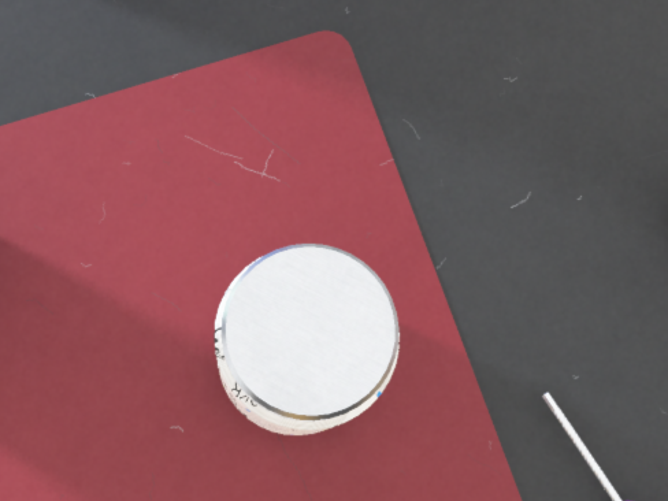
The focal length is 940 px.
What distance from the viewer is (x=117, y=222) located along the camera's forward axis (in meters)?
0.508

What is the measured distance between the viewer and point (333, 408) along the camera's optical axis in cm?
39.2

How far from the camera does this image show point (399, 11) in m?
0.554

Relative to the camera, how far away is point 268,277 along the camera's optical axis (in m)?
0.401

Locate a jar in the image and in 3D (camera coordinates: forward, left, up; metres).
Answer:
(305,338), at (0.397, 0.012, -0.037)

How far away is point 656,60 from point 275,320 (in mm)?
303

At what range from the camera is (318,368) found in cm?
39.5

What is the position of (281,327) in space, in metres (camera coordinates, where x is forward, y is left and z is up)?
(0.397, 0.022, -0.033)

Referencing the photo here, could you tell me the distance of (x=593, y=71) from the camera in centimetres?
55.8

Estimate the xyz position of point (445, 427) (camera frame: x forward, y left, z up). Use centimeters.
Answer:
(50.1, -5.9, -9.4)

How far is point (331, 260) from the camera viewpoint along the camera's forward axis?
406 mm

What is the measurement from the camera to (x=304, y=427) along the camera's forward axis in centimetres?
40.8
